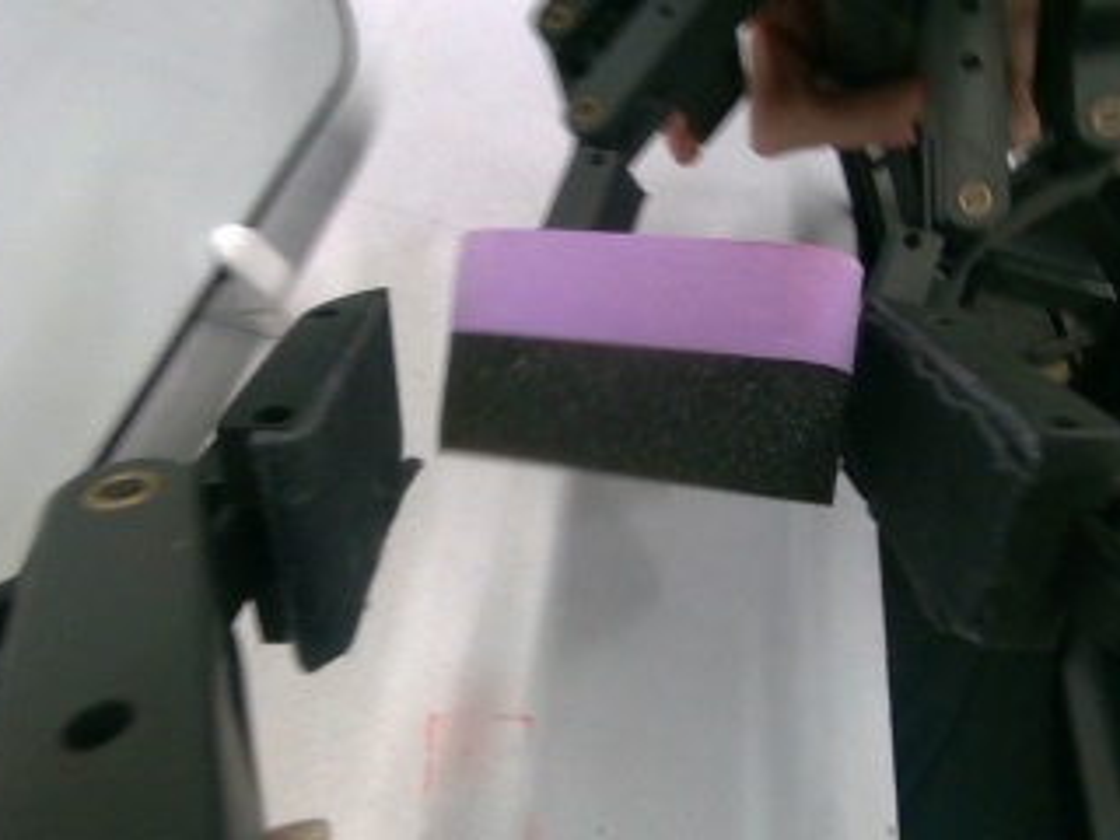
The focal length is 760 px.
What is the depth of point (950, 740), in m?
0.197
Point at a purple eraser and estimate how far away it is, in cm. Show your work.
Pixel: (663, 292)
Edge pixels: (461, 271), (859, 310)
Size in the image = √((859 − 461)² + (310 − 271)²) = 400 px
True size ≈ 5.3 cm
Depth = focal length × true size / size in the image = 760 × 5.3 / 400 = 10.1 cm
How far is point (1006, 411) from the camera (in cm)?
7.7
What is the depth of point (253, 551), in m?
0.085
